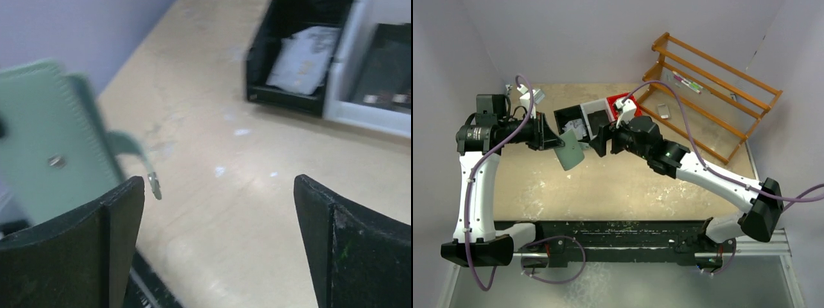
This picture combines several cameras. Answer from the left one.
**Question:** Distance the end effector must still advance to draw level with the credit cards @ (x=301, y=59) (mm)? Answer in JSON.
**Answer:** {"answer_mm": 300}

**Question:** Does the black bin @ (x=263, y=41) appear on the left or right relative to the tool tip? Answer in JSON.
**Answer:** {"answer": "right"}

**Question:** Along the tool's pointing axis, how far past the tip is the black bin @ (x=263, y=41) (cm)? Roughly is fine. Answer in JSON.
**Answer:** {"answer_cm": 31}

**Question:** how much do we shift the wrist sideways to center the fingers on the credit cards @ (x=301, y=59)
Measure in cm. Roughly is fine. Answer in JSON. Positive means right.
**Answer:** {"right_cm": 12}

